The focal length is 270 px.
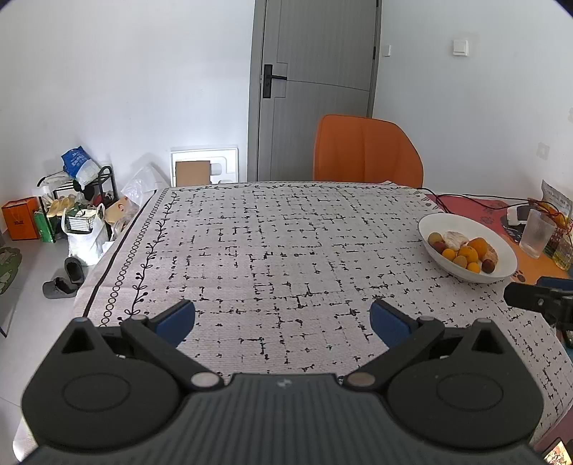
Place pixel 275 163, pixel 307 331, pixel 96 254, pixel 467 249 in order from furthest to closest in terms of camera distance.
pixel 275 163, pixel 96 254, pixel 467 249, pixel 307 331

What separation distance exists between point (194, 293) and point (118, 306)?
10.1cm

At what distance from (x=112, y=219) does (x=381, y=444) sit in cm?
180.9

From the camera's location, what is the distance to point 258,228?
1.457ft

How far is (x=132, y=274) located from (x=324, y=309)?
0.258m

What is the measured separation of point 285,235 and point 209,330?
0.206 metres

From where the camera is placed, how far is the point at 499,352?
0.200 ft

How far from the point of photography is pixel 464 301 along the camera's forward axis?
1.034 feet

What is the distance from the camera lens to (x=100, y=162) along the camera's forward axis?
1.540 meters

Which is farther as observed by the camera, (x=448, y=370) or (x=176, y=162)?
(x=176, y=162)

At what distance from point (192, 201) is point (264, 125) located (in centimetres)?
132.8

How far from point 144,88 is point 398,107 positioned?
64.36 inches

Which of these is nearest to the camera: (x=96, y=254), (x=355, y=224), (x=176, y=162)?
(x=355, y=224)

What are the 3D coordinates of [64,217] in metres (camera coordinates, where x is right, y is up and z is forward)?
(-1.424, 0.140, 1.285)

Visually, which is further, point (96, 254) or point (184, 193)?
point (96, 254)

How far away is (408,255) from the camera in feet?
1.339

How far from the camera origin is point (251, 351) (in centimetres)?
24.7

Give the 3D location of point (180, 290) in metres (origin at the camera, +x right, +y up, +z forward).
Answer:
(-0.128, -0.064, 0.307)

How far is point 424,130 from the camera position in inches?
48.07

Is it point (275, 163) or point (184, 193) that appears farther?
point (275, 163)

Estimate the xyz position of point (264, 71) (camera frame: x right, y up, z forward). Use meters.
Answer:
(-0.128, 1.075, 1.469)

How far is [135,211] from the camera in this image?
1.574 metres

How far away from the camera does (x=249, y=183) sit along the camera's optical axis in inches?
24.61
